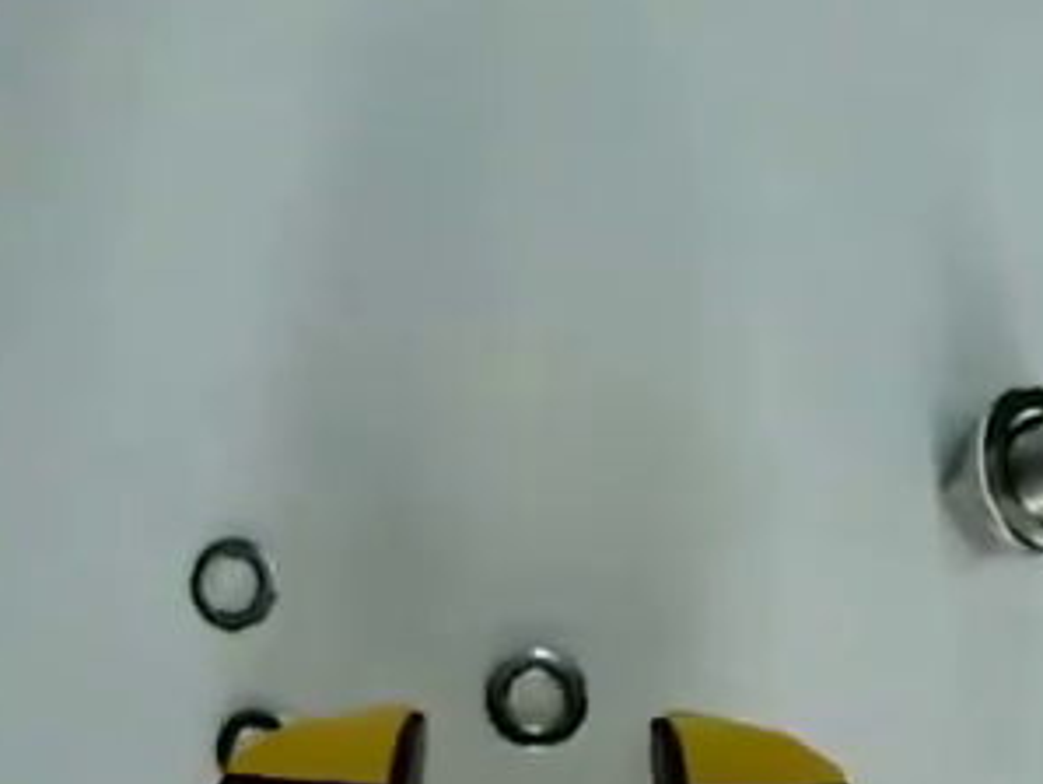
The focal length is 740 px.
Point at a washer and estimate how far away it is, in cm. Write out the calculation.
Position in the image: (540, 701)
Edges: (484, 698), (586, 698)
Size in the image = 586 - 484 = 102 px
True size ≈ 1.9 cm
Depth = focal length × true size / size in the image = 740 × 1.9 / 102 = 13.8 cm
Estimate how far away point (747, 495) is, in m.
0.144
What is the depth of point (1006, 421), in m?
0.128
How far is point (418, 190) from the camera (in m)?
0.166
